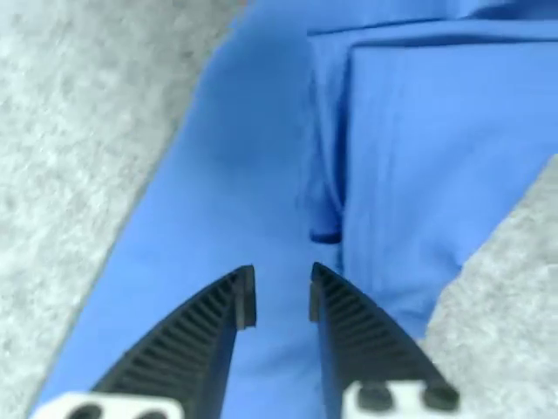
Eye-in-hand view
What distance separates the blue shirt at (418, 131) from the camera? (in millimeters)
Close to 144 mm.
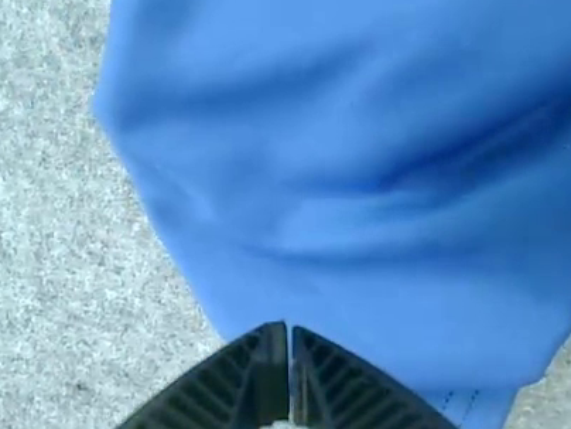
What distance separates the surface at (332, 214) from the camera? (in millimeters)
Close to 179 mm.
